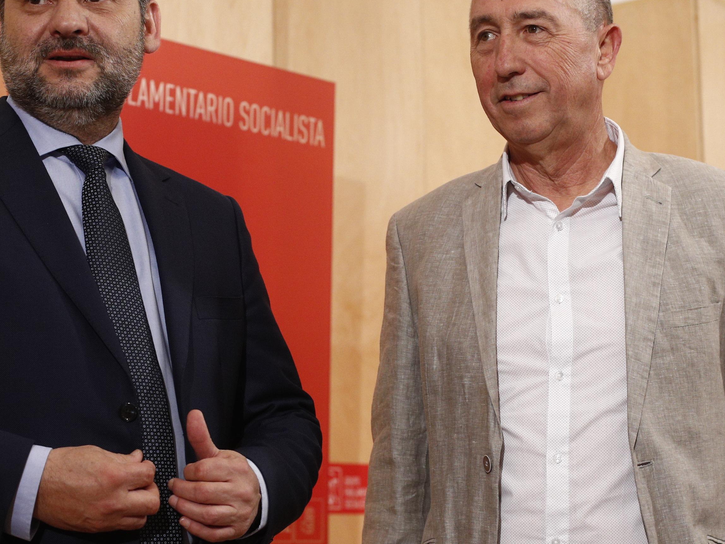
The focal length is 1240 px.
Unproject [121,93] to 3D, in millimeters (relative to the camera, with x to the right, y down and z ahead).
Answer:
(-395, -291, 2035)

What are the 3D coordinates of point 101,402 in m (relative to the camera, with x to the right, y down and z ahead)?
(-0.37, 0.18, 1.74)

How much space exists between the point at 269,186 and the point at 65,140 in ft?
5.03

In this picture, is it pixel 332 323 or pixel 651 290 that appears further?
pixel 332 323

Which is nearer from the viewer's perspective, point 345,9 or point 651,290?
point 651,290

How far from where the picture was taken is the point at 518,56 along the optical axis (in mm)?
2197

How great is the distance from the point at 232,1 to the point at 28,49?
1.99 meters

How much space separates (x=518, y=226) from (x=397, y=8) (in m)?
3.05

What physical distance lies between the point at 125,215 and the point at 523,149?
717mm

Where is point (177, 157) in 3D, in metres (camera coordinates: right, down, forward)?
(-0.48, -0.30, 3.25)

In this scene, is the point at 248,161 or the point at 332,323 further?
the point at 332,323

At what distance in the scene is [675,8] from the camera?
5140 mm

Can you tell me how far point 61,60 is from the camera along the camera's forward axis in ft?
6.56

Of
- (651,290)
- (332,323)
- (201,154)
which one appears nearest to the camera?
(651,290)

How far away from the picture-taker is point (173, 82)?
3.24 metres

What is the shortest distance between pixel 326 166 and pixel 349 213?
3.43ft

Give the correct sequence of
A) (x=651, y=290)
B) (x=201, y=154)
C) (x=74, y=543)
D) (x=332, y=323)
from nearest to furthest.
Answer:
(x=74, y=543) < (x=651, y=290) < (x=201, y=154) < (x=332, y=323)

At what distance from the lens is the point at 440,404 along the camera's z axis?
6.90 feet

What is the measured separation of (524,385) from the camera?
2.02 m

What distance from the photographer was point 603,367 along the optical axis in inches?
79.4

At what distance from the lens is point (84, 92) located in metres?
1.98

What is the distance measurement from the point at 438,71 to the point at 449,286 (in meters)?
3.14

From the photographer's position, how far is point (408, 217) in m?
2.33
